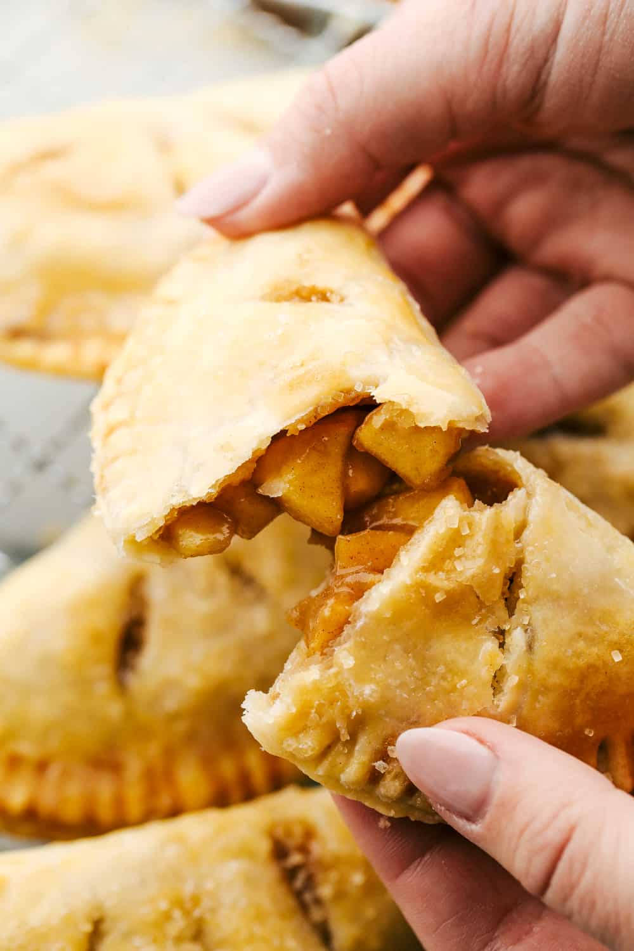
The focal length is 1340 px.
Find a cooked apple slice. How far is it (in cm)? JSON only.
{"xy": [310, 471], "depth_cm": 20.5}
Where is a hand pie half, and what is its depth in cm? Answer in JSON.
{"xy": [273, 394], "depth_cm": 20.2}
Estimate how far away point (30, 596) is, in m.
0.30
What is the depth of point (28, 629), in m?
0.30
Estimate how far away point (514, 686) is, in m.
0.20
